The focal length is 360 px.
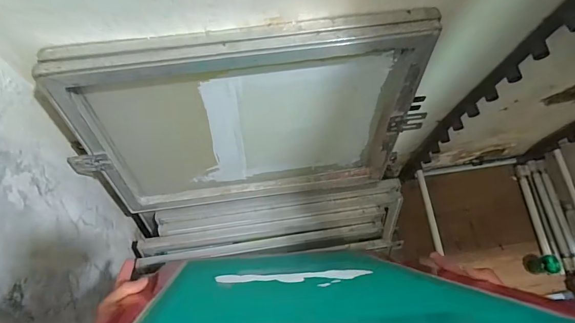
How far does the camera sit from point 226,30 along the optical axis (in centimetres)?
58.8

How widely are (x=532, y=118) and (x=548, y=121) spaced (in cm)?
4.8

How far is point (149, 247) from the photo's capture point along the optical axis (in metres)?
0.941

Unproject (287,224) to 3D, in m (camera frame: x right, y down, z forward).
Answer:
(-0.002, 0.174, 0.991)

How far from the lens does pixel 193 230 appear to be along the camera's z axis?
966 mm

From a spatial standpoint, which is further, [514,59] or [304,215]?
[304,215]

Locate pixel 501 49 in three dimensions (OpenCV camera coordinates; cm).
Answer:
(44.3, -23.3, 77.1)

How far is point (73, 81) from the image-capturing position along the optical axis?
1.872 ft

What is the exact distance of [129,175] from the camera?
2.673ft

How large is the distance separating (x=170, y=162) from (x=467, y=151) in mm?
1095

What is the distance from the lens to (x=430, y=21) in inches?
24.01

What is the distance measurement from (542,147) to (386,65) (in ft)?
3.406

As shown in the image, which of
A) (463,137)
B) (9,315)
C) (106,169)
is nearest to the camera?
(9,315)

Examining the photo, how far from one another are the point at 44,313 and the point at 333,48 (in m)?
0.665

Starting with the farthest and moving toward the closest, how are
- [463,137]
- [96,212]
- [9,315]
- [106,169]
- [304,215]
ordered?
1. [463,137]
2. [304,215]
3. [96,212]
4. [106,169]
5. [9,315]

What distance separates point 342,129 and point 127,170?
1.656ft

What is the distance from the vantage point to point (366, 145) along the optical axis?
0.906m

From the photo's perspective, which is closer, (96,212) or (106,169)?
(106,169)

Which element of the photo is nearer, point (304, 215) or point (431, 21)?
point (431, 21)

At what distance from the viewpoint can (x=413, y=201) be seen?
1.446m

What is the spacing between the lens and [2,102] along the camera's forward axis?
0.554 metres

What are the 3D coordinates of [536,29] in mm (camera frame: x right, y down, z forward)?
(470, -252, 709)

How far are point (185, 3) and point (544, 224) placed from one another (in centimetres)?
151.5
